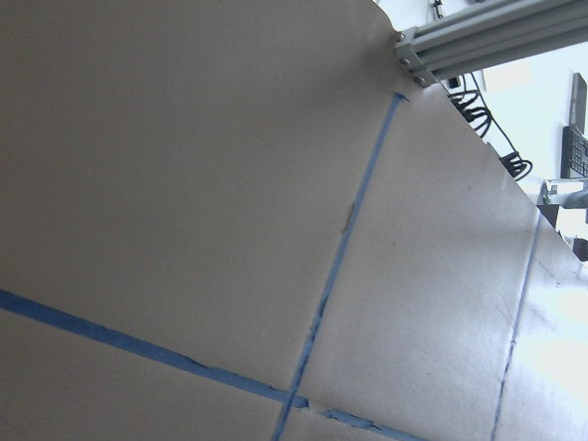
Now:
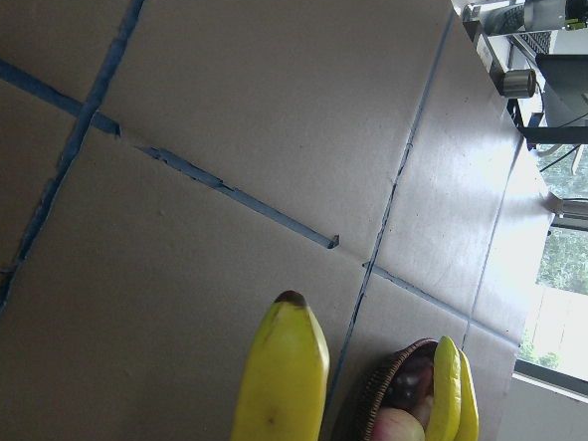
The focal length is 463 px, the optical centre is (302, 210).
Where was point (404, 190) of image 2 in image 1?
[511, 385]
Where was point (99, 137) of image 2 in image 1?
[296, 413]
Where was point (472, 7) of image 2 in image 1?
[549, 184]
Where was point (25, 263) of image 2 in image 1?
out of view
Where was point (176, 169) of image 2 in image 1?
[342, 422]
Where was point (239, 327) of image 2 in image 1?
out of view
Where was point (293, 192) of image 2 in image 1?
[423, 415]
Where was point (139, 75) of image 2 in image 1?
[321, 356]
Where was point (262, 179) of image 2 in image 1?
[400, 411]
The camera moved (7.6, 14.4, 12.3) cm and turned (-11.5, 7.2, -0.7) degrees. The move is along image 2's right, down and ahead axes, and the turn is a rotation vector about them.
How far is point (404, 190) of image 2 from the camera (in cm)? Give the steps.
Same point in image 1: (511, 385)
Lens distortion: small
With the camera's turn undone = (511, 385) rotated by (11.5, -7.2, 0.7) degrees = (434, 282)
Shift in y = 282 − 190 = 92 px
Pixels from centre = 282 − 210 = 72 px
Depth = (focal length × move down − pixels from centre × move ahead) ÷ shift = (463 × 14.4 − 72 × 12.3) ÷ 92 = (6667.2 − 885.6) ÷ 92 = 5781.6 ÷ 92 = 62.8 cm
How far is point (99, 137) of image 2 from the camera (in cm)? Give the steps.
Same point in image 1: (296, 413)
Lens distortion: small
With the camera's turn undone = (296, 413) rotated by (11.5, -7.2, 0.7) degrees = (238, 311)
Shift in y = 311 − 137 = 174 px
Pixels from centre = 311 − 210 = 101 px
Depth = (focal length × move down − pixels from centre × move ahead) ÷ shift = (463 × 14.4 − 101 × 12.3) ÷ 174 = (6667.2 − 1242.3) ÷ 174 = 5424.9 ÷ 174 = 31.2 cm
